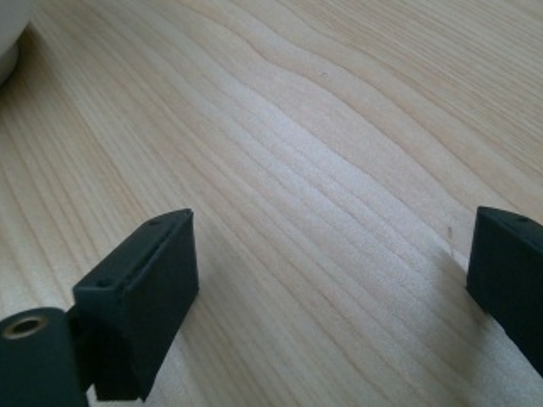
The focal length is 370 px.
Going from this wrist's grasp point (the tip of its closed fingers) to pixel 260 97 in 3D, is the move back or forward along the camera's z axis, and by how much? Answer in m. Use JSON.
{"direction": "forward", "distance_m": 0.028}

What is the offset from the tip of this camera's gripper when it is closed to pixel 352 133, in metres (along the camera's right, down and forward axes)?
(0.010, -0.031, 0.018)

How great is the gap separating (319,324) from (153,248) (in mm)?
50

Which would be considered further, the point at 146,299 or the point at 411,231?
the point at 411,231

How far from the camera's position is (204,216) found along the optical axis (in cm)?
11.6

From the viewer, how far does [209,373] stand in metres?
0.09

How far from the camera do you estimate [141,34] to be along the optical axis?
0.529 feet

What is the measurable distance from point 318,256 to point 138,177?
0.07m

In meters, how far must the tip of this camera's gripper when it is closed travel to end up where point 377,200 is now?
0.02

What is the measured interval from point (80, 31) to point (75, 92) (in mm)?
37

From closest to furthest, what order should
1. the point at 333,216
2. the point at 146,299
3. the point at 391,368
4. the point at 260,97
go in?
the point at 146,299 → the point at 391,368 → the point at 333,216 → the point at 260,97

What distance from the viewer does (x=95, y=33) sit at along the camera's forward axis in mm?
163

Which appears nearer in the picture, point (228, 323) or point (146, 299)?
point (146, 299)

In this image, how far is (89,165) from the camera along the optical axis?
12.8cm

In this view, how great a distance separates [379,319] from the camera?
97 millimetres

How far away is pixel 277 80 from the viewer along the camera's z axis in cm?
14.4

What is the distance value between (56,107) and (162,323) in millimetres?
108

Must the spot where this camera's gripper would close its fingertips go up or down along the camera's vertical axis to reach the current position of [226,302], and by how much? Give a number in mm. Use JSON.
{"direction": "down", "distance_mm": 21}

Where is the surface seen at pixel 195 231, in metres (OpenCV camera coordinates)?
(-0.023, 0.008, 0.114)

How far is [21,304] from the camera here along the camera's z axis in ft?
0.35

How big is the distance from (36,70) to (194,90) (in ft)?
0.21

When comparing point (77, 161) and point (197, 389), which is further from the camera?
point (77, 161)

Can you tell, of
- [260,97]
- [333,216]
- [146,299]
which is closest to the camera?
[146,299]

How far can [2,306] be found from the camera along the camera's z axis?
4.20 inches

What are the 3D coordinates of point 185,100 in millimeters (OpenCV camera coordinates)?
(-32, -38, 141)

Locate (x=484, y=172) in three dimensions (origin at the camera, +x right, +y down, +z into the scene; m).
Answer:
(0.071, -0.011, 0.118)
